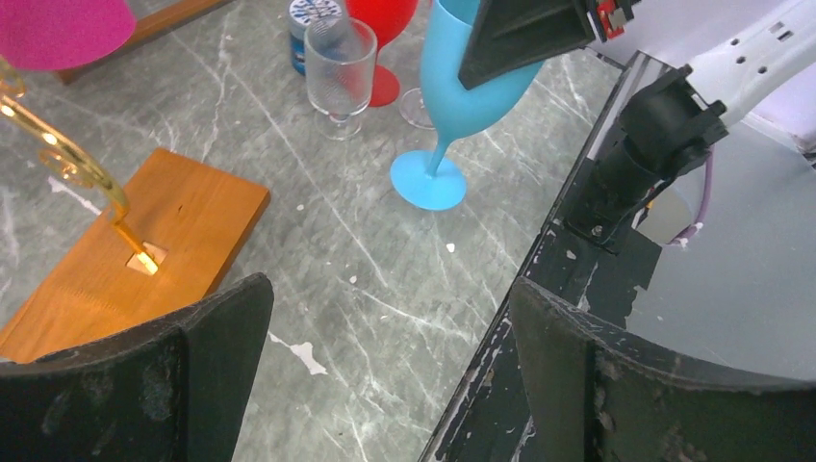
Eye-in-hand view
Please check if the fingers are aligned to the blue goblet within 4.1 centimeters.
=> No
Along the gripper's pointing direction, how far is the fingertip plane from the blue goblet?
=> Roughly 16.7 centimeters
